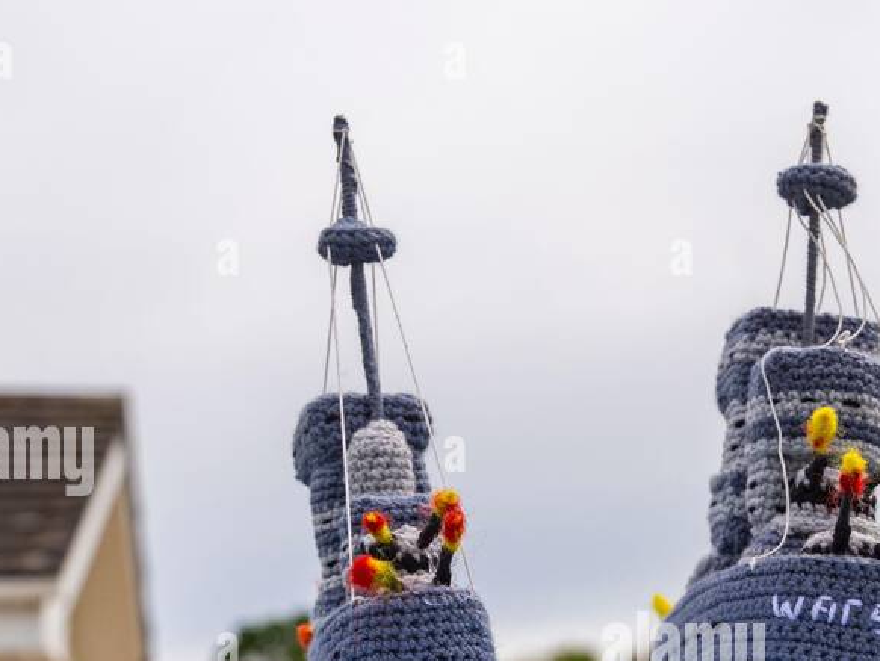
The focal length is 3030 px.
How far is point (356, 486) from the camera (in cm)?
139.2
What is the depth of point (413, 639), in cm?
132.9
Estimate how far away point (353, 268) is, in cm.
143.3
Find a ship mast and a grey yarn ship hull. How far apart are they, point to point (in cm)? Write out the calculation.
Ship mast: pixel (362, 266), depth ≈ 143.2 cm
Grey yarn ship hull: pixel (820, 636), depth ≈ 135.1 cm
Offset in the image plane ≈ 27.6 cm
Depth offset = 143.2 - 135.1 = 8.1 cm
Straight-line distance = √(offset in the image plane² + depth offset²) = √(27.6² + 8.1²) = 28.8 cm
